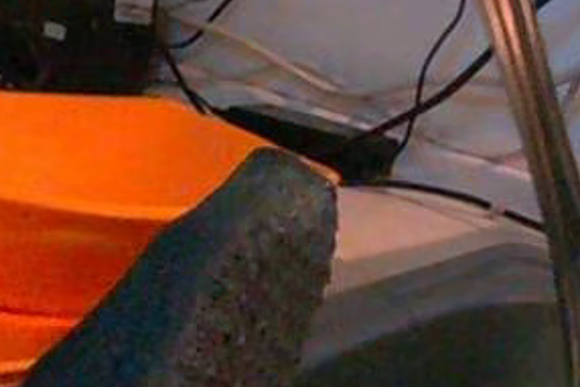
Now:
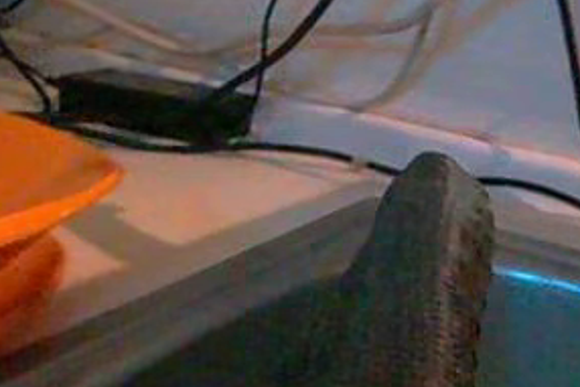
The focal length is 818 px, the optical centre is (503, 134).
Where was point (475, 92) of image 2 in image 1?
out of view
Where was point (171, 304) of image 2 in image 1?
[345, 309]
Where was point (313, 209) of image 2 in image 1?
[457, 247]
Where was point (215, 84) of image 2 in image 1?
[364, 126]
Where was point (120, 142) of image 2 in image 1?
hidden
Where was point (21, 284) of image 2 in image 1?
hidden
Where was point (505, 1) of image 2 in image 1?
out of view
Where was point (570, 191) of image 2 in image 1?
out of view
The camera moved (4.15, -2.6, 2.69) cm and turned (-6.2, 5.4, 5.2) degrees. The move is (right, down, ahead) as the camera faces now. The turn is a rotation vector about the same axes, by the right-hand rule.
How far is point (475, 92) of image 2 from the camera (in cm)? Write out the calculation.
Same point in image 1: out of view, so can't triangulate
Depth by eye: about 55.5 cm
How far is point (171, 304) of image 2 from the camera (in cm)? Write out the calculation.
Same point in image 1: (345, 309)
Lens distortion: small
With the camera's turn undone = (345, 309) rotated by (6.2, -5.4, -5.2) degrees = (280, 238)
Shift in x = 280 - 171 = 109 px
Pixels from centre = 280 - 503 = -223 px
Depth = (focal length * move right - pixels from centre * move ahead) / shift = (818 * 4.15 - (-223) * 2.69) / 109 = (3394.7 - (-599.87)) / 109 = 3994.57 / 109 = 36.6 cm
